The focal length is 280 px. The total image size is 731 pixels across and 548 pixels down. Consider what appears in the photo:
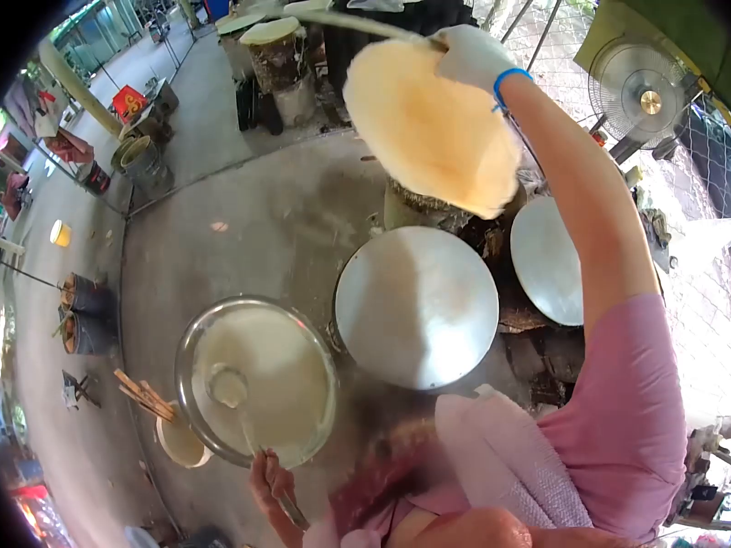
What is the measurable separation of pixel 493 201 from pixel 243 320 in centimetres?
70.1

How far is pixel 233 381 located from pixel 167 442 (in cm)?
81.7

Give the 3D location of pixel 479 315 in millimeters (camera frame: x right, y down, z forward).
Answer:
(274, 98, 632)

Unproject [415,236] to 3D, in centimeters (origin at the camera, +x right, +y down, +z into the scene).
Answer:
(12.1, -9.3, 68.3)

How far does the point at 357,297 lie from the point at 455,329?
241mm

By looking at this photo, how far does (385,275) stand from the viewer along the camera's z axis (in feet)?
2.155

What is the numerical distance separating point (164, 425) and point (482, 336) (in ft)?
3.881

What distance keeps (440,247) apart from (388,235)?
133mm

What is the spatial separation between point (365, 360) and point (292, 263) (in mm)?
993

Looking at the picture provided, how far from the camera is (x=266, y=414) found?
0.695 m

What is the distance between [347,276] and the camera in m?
0.667

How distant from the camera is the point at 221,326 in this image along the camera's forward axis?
0.767 m

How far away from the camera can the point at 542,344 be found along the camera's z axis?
1.047 meters

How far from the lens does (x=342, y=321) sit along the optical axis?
0.637 m

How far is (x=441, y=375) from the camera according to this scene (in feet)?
1.961

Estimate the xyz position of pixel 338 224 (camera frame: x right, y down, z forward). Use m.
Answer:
(-0.152, -0.275, 1.548)

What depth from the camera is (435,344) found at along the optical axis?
616 mm

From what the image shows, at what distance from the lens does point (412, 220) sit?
0.950 meters
